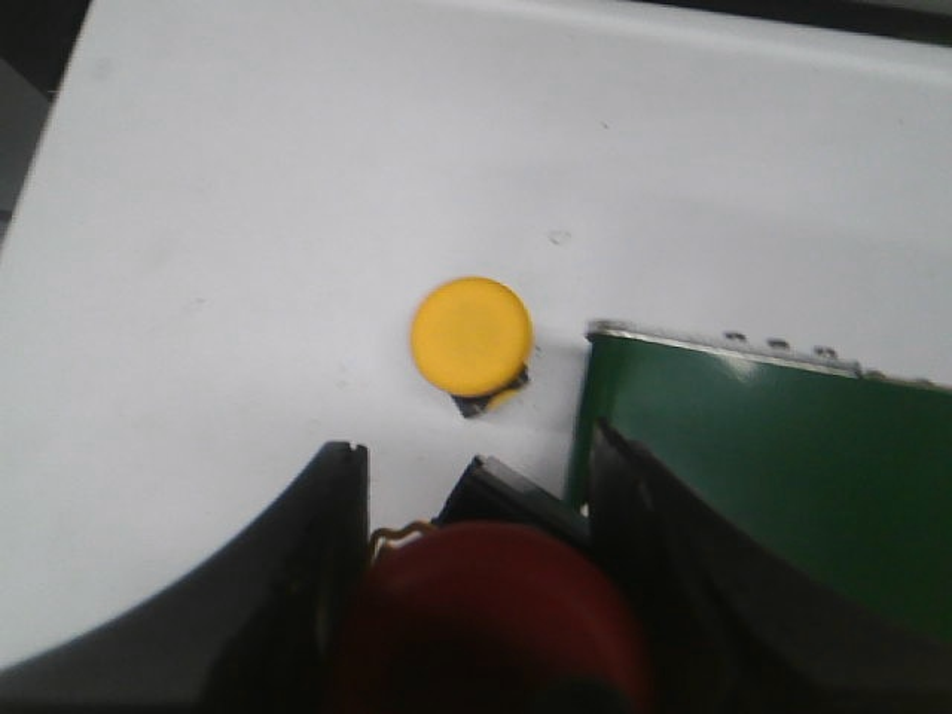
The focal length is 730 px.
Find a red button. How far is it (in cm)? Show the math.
Position in the image: (491, 616)
Edge pixels: (347, 617), (632, 617)
Size in the image = 632 - 347 = 285 px
Physical size ≈ 3.8 cm
Depth = focal length × physical size / size in the image = 730 × 3.8 / 285 = 9.7 cm
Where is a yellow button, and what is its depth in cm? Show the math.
Position in the image: (472, 335)
Edge pixels: (422, 373), (527, 309)
Size in the image = √((527 - 422)² + (373 - 309)²) = 123 px
Physical size ≈ 3.8 cm
Depth = focal length × physical size / size in the image = 730 × 3.8 / 123 = 22.6 cm
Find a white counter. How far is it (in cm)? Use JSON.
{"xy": [225, 223], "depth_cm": 31.3}
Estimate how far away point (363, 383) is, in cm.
29.6
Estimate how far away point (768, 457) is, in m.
0.220
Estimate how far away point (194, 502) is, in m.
0.287
